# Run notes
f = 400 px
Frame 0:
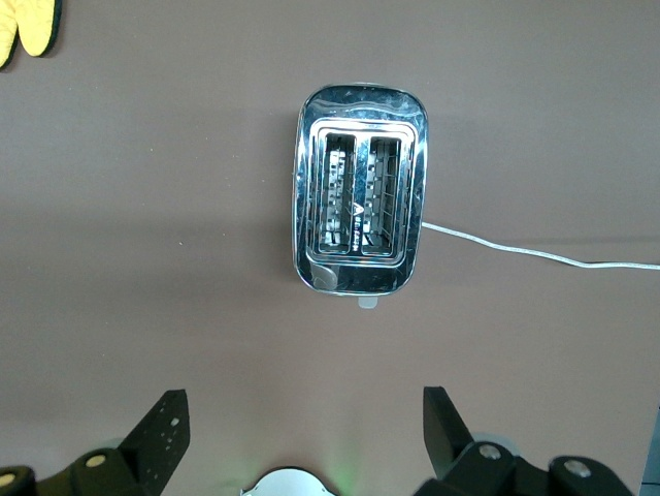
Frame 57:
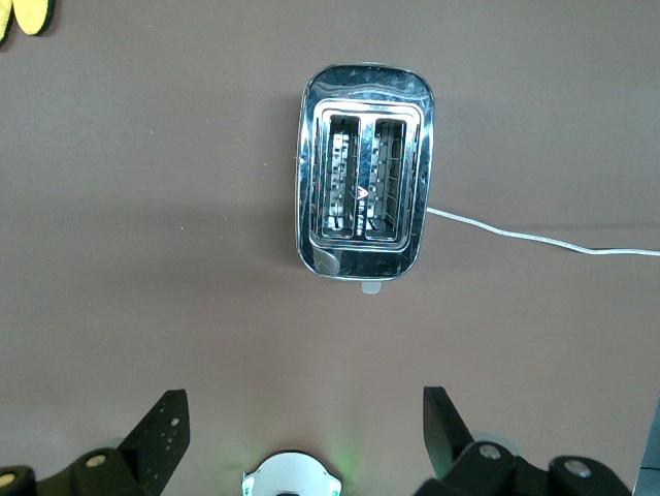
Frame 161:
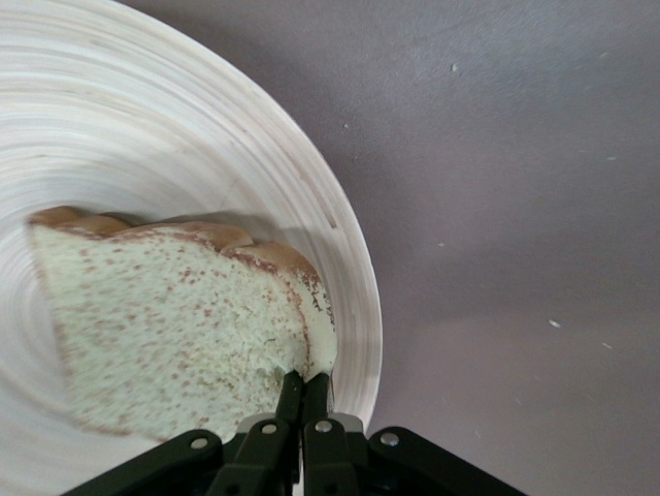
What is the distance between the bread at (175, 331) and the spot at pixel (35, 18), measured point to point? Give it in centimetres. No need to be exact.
~13 centimeters
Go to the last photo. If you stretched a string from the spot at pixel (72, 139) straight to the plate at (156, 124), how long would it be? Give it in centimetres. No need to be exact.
Estimated: 4 centimeters.
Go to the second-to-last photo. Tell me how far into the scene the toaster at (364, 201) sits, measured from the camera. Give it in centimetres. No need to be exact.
Roughly 47 centimeters from the viewpoint.
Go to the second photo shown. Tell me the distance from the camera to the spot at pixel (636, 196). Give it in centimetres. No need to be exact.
Somewhere near 65 centimeters.
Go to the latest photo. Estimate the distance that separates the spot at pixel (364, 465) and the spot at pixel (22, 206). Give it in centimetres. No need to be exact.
Somewhere around 20 centimeters.
